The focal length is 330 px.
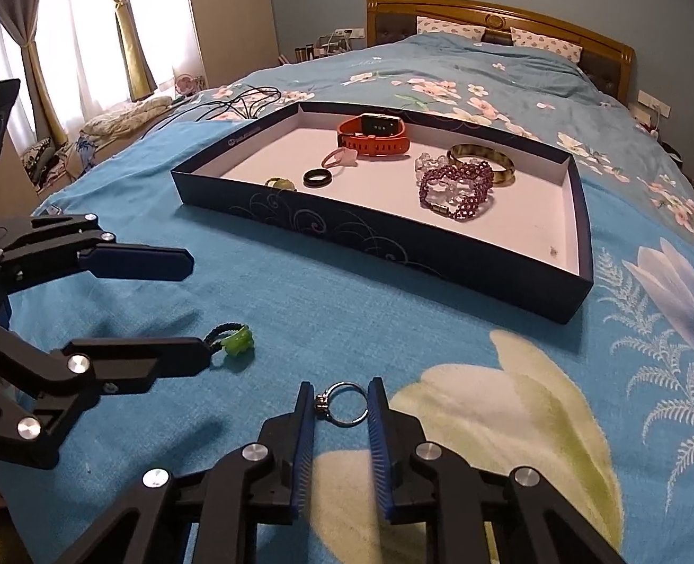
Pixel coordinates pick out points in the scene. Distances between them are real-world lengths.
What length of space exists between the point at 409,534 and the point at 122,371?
11.3 centimetres

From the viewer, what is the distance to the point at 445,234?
14.9cm

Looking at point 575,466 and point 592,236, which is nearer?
point 575,466

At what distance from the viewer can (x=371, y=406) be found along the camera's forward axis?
0.11 m

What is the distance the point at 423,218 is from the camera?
208mm

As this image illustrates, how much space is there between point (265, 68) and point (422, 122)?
2841mm

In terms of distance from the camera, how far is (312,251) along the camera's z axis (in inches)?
7.57

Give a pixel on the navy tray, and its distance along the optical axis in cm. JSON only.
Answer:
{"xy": [364, 231], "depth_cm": 17.5}

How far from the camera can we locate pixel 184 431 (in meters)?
0.12

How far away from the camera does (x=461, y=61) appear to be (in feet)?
3.53

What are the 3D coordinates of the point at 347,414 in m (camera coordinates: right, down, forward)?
(0.000, 0.052, 0.122)

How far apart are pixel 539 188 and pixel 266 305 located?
0.784 feet

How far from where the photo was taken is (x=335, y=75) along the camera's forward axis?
3.082 ft

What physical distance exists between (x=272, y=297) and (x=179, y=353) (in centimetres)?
7.1

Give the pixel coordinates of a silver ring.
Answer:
[345,405]

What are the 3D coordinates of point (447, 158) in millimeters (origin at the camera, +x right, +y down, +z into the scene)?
(85, -106, 255)

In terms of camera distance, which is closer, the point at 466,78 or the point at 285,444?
the point at 285,444

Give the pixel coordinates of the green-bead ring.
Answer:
[237,343]

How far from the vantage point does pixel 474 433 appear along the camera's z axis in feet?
0.36
